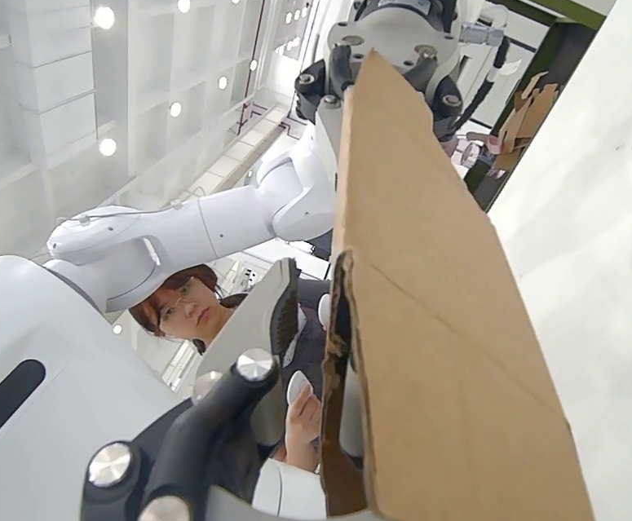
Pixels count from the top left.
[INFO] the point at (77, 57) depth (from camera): 431 cm
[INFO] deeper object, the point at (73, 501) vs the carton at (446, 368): The point at (73, 501)
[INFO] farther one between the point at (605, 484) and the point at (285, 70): The point at (285, 70)
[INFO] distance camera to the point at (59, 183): 474 cm
